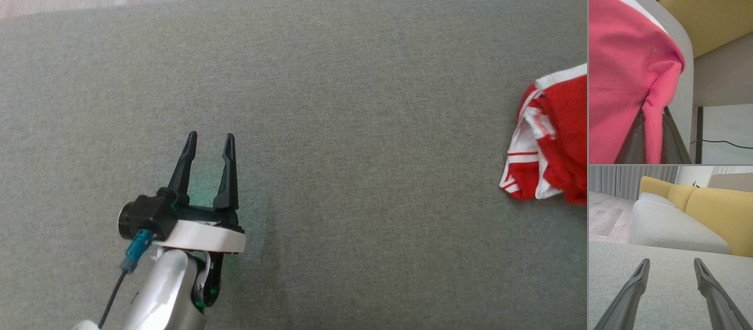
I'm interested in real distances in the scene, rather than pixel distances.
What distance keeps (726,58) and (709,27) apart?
0.152 meters

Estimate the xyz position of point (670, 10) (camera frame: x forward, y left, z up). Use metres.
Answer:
(0.395, 0.004, 0.238)

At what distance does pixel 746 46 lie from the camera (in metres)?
0.472

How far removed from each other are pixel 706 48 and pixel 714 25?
0.125 metres

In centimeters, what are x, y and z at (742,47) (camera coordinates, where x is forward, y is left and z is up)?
(48.0, -27.0, 12.9)

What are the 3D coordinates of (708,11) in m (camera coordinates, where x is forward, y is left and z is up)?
(0.381, -0.114, 0.217)

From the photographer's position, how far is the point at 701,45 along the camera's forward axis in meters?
0.522

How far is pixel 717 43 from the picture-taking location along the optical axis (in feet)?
1.684

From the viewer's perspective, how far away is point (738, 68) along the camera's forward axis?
464 millimetres

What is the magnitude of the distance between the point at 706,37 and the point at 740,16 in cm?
11.9

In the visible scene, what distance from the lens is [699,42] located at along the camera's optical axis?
0.503 meters

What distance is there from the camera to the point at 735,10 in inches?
14.97

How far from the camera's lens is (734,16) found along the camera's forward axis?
15.67 inches

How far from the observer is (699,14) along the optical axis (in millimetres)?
388

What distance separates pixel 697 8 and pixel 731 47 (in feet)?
0.749

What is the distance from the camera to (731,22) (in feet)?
1.369
